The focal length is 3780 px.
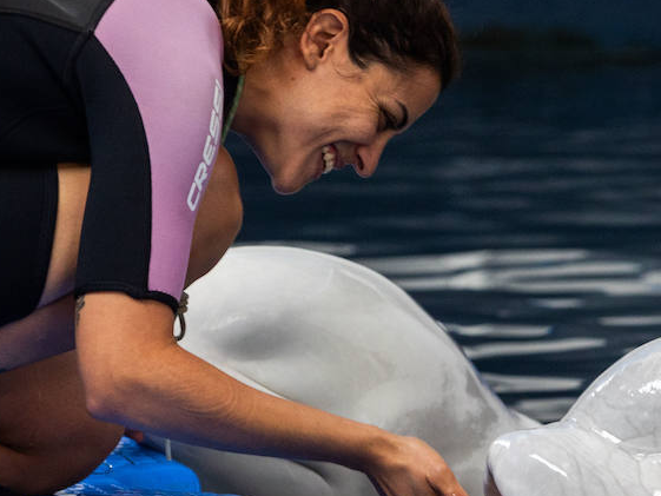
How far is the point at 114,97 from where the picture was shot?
461 cm

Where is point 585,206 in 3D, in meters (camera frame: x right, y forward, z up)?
(1.00, 14.77, 0.16)

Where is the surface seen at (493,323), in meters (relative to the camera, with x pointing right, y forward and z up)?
(0.45, 10.54, -0.21)

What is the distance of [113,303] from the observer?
4.53 m

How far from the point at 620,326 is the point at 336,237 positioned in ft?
10.7

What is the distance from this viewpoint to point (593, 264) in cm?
1219

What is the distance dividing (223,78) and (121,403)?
486mm

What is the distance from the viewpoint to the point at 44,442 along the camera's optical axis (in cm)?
551

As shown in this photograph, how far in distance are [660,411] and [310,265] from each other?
1786mm

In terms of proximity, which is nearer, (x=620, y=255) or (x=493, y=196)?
(x=620, y=255)

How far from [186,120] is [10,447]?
1.07 metres

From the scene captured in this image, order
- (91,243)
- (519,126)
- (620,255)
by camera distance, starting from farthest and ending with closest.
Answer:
(519,126), (620,255), (91,243)

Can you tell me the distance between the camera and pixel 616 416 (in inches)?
207

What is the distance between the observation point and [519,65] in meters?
28.4

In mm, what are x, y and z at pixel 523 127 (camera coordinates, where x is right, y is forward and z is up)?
(1042, 20379, 648)

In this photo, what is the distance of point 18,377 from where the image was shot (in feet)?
17.7

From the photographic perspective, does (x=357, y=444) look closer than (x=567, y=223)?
Yes

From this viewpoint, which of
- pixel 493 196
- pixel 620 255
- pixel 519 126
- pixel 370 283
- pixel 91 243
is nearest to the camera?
pixel 91 243

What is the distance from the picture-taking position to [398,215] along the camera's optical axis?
14491 millimetres

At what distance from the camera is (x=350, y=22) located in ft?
16.0

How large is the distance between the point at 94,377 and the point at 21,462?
1.00 meters

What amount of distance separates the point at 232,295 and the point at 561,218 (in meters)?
7.45
